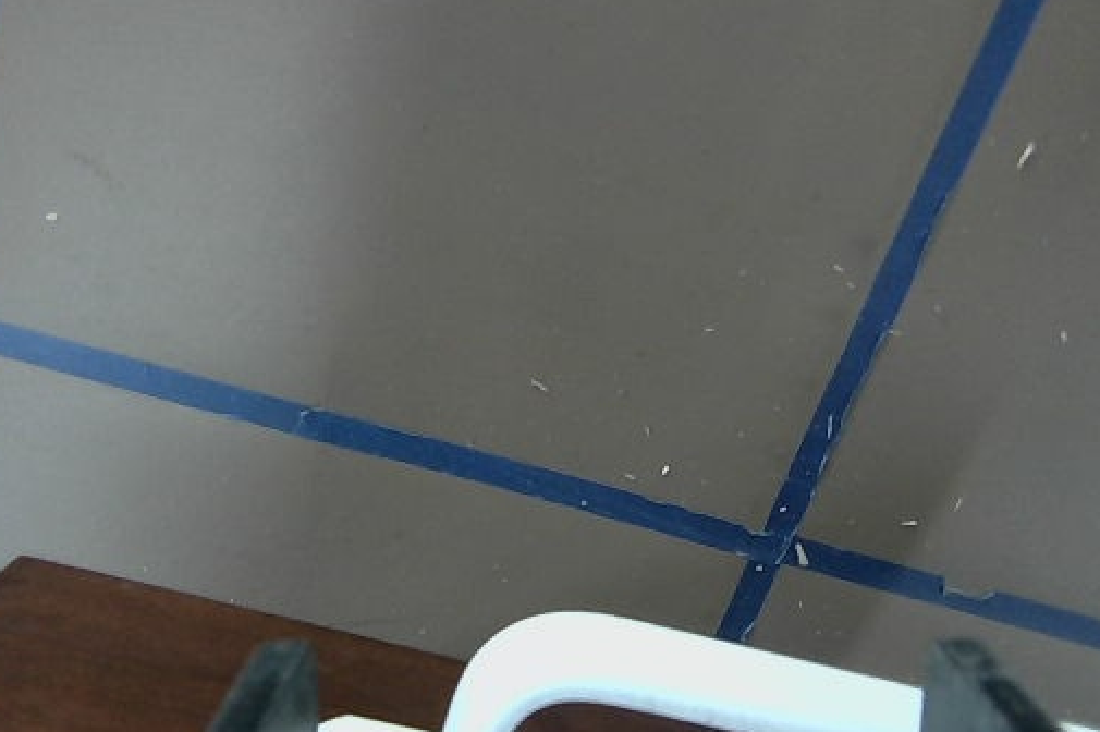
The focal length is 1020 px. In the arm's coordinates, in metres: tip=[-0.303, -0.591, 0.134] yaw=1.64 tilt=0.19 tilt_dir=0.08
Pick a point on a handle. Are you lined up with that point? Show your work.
Handle: at (567, 656)
Spot straight below the gripper: (617, 651)
Error right in the image ≈ -0.009 m
Error up in the image ≈ 0.004 m
Image right, in the arm's axes = (cos(yaw), sin(yaw)) = (cos(1.64), sin(1.64)) = (-0.069, 0.998)
Image up, in the arm's axes = (-sin(yaw), cos(yaw)) = (-0.998, -0.069)
Move = error right × image right + error up × image up = -0.009 × (-0.069, 0.998) + 0.004 × (-0.998, -0.069) = (-0.003, -0.009) m
Target = tip + move = (-0.303, -0.591) + (-0.003, -0.009) = (-0.306, -0.600) m
Length of the move = √((-0.003)² + (-0.009)²) = 0.009 m
Lined up (within 0.02 m)? 0.009 < 0.02, so yes
